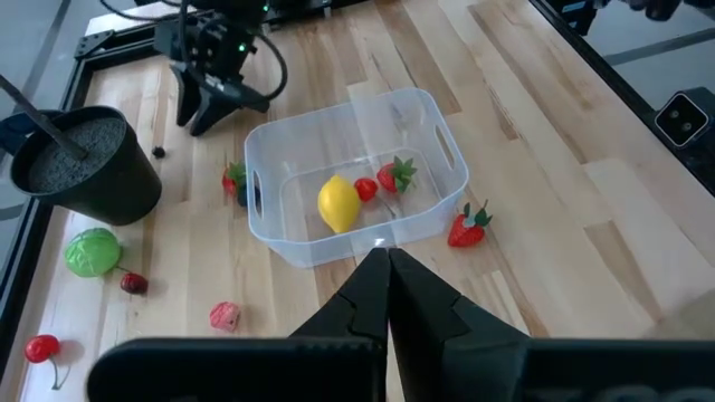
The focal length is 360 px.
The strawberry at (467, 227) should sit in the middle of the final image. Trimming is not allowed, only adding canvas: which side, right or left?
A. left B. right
B. right
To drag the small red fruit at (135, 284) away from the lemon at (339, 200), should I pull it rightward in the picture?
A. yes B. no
B. no
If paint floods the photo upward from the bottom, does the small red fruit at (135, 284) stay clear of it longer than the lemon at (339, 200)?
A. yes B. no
B. no
